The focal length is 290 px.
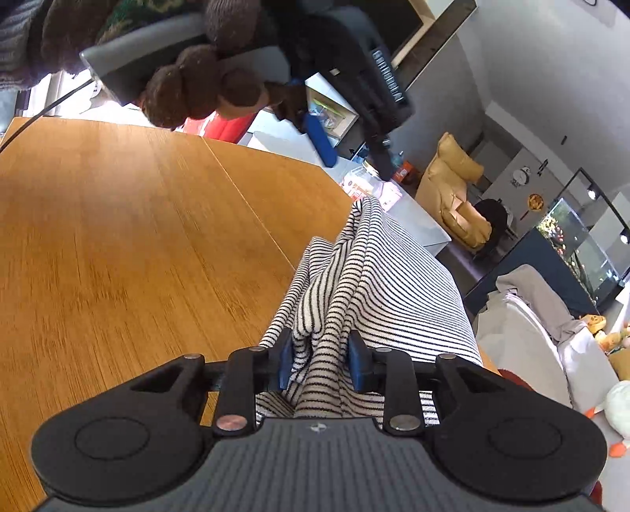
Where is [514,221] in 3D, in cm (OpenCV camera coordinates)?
(321.9, -77.9, 404.1)

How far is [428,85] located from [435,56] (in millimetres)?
427

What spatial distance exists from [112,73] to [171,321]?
0.143 m

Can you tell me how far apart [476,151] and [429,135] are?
7.162 feet

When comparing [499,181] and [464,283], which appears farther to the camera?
[499,181]

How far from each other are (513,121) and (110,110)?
234.25 inches

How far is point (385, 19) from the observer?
1.823 meters

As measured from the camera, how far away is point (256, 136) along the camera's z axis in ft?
2.856

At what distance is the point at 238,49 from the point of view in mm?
115

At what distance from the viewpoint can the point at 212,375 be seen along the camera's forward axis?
8.4cm

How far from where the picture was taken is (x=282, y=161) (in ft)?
1.494

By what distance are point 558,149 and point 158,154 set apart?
18.751 feet

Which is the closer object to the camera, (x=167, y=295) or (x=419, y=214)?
(x=167, y=295)

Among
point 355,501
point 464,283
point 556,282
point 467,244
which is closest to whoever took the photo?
point 355,501

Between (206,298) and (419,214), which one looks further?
(419,214)

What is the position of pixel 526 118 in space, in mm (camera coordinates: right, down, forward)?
(3583, -2592, 3645)

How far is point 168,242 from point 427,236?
1.182 m

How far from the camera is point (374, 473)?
4.1 centimetres

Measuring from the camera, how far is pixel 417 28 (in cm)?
201.6

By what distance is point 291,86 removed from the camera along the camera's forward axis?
150mm

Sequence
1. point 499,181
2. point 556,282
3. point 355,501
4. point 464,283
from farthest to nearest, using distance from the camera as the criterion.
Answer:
1. point 499,181
2. point 464,283
3. point 556,282
4. point 355,501

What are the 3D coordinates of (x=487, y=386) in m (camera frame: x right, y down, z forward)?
(0.045, 0.032, 0.065)

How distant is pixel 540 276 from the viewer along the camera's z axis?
172.3 centimetres
